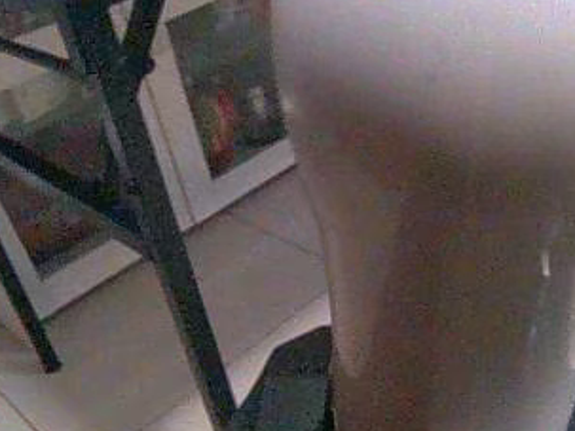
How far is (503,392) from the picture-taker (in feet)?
0.174

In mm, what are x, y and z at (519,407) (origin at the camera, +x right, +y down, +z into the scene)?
(17, 14, 54)

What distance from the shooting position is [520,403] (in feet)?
0.177

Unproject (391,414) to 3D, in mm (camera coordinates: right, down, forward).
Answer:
(8, 15, 57)

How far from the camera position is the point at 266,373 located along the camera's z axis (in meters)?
0.077

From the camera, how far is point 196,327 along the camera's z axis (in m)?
0.670

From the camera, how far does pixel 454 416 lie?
54 mm

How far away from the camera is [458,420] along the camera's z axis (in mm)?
54

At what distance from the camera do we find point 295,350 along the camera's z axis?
0.262 ft

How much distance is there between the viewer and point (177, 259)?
0.641 metres

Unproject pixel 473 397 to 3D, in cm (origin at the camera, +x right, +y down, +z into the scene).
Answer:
(1.3, 1.3, 5.3)

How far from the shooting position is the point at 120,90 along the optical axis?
55.2cm
